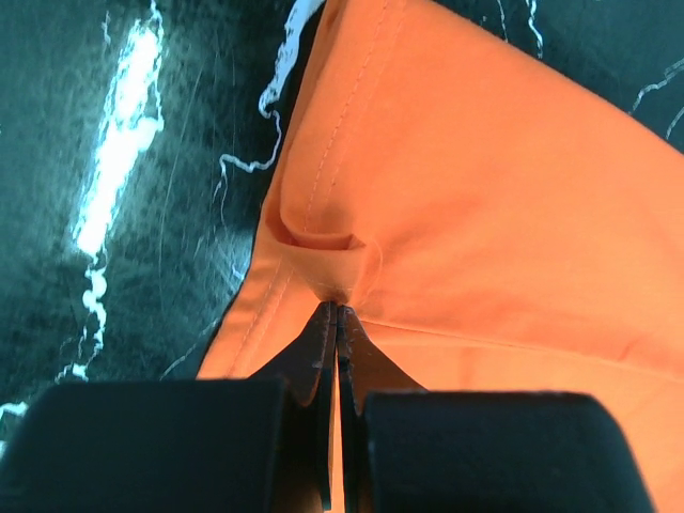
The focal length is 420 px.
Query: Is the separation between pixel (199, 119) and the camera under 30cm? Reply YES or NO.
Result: YES.
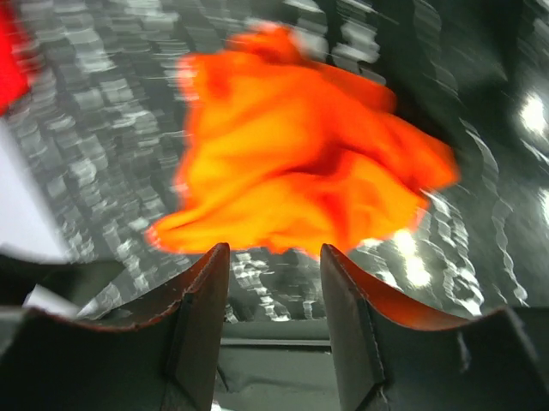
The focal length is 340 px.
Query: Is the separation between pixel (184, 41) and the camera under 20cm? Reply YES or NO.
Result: NO.
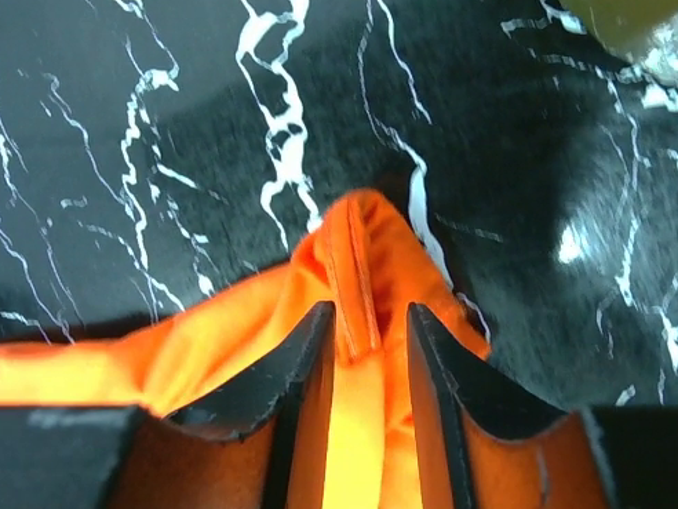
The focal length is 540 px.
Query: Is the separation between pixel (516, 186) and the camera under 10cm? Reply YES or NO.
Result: NO.
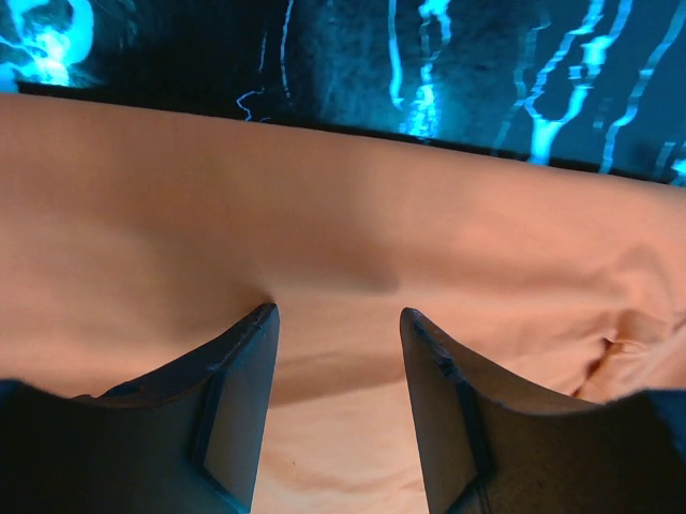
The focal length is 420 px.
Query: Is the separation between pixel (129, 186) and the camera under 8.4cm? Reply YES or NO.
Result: NO.
